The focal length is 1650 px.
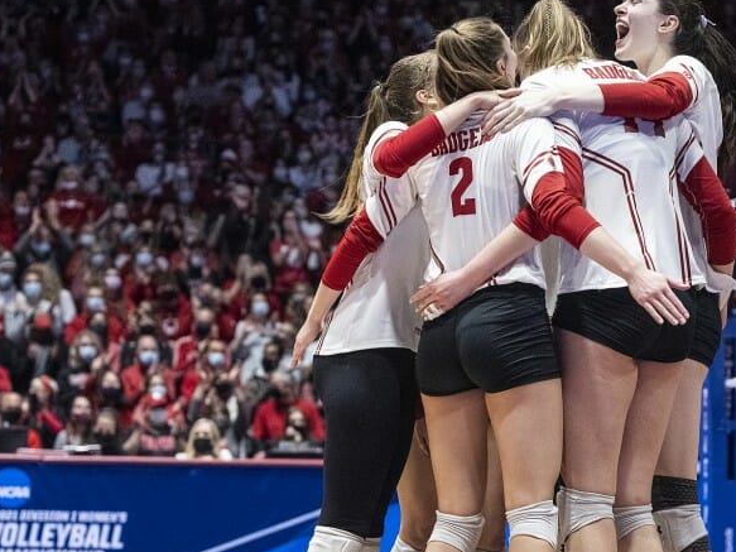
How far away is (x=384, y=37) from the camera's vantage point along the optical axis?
72.5 ft

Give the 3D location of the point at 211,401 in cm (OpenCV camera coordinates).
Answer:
(-130, 104, 1373)

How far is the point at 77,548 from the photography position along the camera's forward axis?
35.3ft

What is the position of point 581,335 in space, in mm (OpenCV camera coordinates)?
(600, 167, 4621)

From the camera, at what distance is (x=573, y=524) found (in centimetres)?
456

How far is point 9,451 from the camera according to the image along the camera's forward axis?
37.4 feet

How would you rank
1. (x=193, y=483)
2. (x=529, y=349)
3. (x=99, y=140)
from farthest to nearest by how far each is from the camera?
1. (x=99, y=140)
2. (x=193, y=483)
3. (x=529, y=349)

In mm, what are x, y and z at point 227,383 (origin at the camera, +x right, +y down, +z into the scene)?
(-1197, 919, 14171)

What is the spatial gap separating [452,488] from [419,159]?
929mm

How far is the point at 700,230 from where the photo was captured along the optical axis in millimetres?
5115

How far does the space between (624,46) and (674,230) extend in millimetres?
689

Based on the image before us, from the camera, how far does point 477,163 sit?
15.3 feet

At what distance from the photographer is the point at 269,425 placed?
13781 millimetres

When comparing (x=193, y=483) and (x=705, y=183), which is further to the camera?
(x=193, y=483)

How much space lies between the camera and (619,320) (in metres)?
4.60

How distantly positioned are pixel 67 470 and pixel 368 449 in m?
6.35

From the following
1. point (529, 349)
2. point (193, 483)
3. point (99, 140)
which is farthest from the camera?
point (99, 140)

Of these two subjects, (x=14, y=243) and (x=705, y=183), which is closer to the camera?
(x=705, y=183)

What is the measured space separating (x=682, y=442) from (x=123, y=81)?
16715 mm

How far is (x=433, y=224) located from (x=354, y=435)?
654mm

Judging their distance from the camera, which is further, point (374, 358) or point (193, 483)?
point (193, 483)

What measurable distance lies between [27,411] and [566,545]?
9409 millimetres

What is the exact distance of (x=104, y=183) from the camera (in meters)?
18.9
